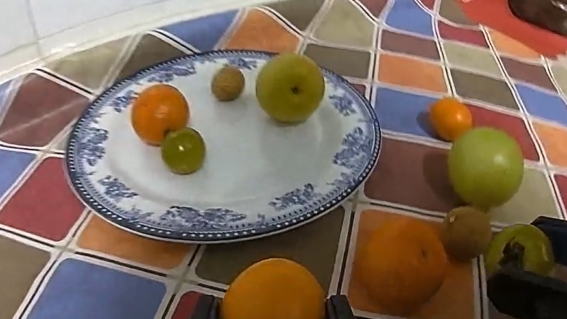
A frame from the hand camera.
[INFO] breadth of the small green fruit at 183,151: 3 centimeters
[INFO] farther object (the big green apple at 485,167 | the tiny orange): the tiny orange
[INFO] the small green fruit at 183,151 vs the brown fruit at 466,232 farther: the small green fruit
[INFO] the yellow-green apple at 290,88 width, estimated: 5 centimeters
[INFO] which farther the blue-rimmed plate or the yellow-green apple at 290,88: the yellow-green apple
